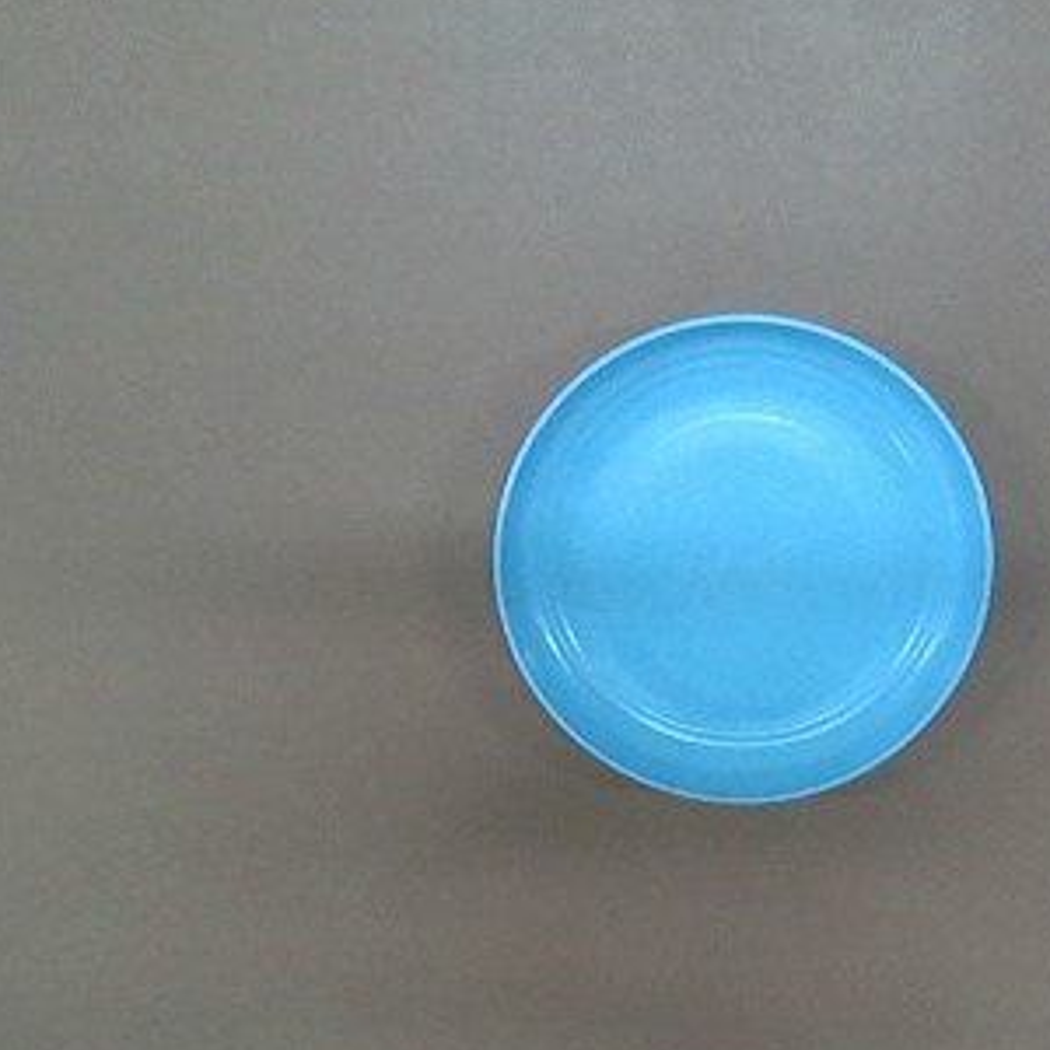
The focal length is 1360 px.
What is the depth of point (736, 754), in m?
0.569
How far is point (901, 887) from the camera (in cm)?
60.3
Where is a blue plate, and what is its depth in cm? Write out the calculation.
Position in the image: (743, 523)
Edges: (569, 385), (916, 732)
Apparent size = √((916 - 569)² + (732 - 385)²) = 491 px
Physical size ≈ 19.6 cm
Distance from the camera = focal length × physical size / apparent size = 1360 × 19.6 / 491 = 54.3 cm
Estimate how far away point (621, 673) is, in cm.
56.6
